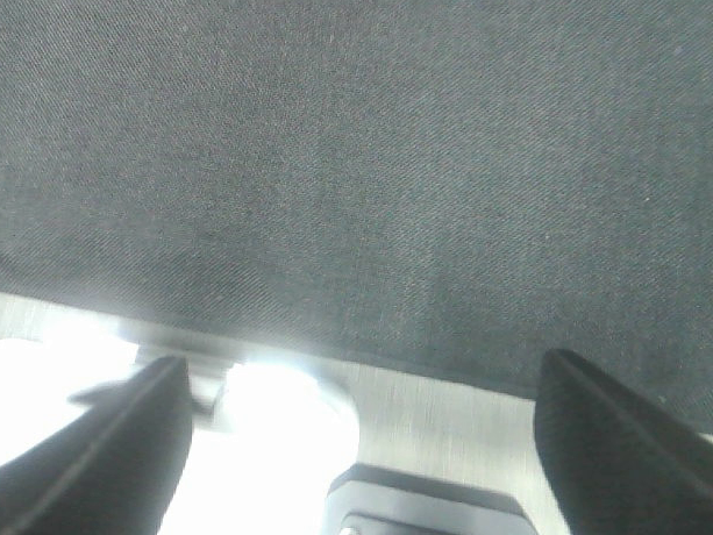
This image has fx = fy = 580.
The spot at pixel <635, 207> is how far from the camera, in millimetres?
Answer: 300 millimetres
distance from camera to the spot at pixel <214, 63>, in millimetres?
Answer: 326 millimetres
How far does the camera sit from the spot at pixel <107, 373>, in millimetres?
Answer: 316 millimetres
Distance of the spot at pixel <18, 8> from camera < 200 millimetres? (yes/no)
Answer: No
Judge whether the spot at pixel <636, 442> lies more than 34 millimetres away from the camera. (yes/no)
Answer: Yes
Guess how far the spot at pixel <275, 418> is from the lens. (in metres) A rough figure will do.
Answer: 0.31 metres
